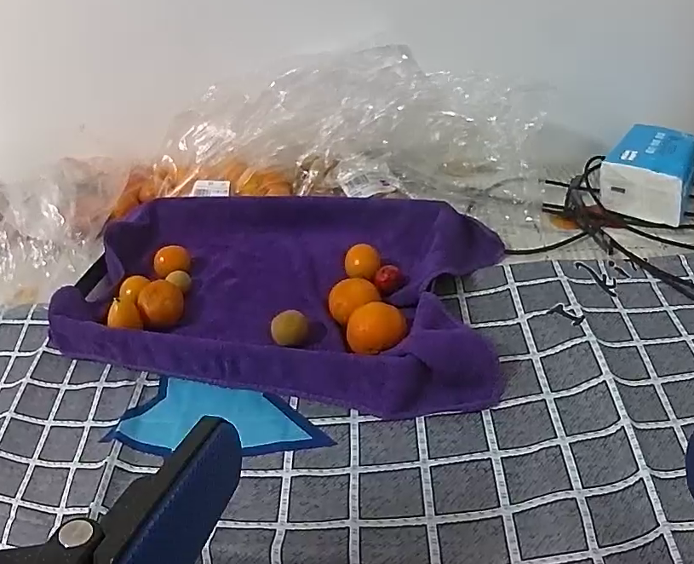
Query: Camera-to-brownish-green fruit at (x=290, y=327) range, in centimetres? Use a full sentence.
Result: The brownish-green fruit at (x=290, y=327) sits 38.4 cm from the camera.
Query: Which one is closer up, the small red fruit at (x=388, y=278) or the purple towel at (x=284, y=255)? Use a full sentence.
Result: In the depth comparison of the small red fruit at (x=388, y=278) and the purple towel at (x=284, y=255), the closer one is the small red fruit.
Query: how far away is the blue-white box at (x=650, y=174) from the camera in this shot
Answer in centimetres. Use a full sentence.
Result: The range from the camera to the blue-white box at (x=650, y=174) is 44.1 cm.
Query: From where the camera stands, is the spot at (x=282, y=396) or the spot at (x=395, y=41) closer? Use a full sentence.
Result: In the comparison between the spot at (x=282, y=396) and the spot at (x=395, y=41), the closer to the camera is the spot at (x=282, y=396).
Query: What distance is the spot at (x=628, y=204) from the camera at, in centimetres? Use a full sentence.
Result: Along the camera's viewing axis, the spot at (x=628, y=204) is 47.3 cm out.
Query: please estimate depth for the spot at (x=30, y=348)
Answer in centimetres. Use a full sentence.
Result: From the viewpoint of this photo, the spot at (x=30, y=348) is 43.7 cm away.
